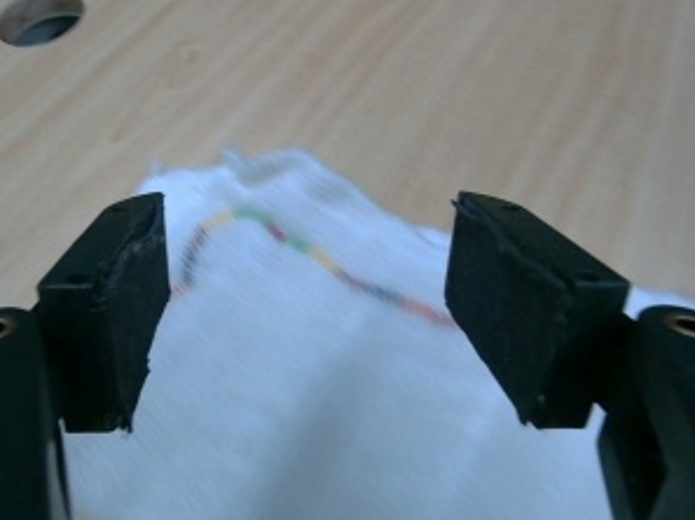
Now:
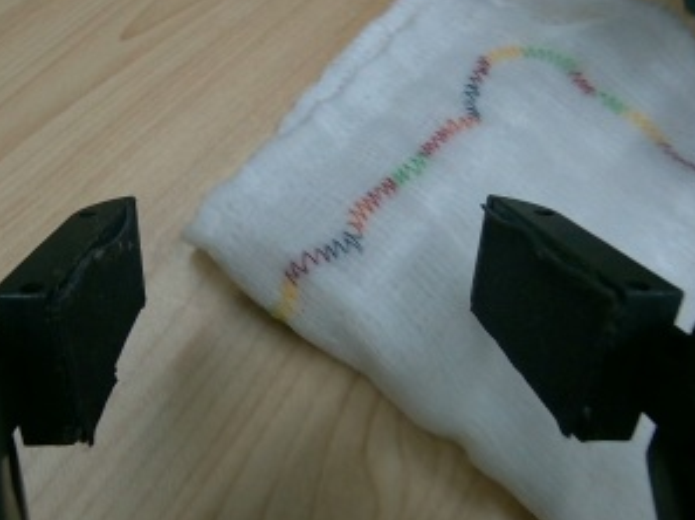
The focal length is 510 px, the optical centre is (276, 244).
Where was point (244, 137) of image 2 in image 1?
hidden
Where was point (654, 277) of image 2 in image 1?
on the gripper
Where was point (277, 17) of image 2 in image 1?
hidden
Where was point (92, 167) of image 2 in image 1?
out of view
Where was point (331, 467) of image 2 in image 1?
out of view
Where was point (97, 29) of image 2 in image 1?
out of view
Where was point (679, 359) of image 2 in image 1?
on the gripper
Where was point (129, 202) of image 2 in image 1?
on the gripper
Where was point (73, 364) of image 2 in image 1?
on the gripper
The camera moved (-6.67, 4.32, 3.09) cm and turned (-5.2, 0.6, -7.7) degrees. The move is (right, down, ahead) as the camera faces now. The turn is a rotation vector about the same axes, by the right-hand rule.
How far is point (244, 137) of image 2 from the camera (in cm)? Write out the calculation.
Match in image 1: hidden, so can't triangulate
Depth by eye ≈ 15.0 cm
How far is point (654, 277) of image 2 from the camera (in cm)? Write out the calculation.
Match in image 1: it moves with the camera, so can't triangulate
Depth by eye ≈ 7.0 cm
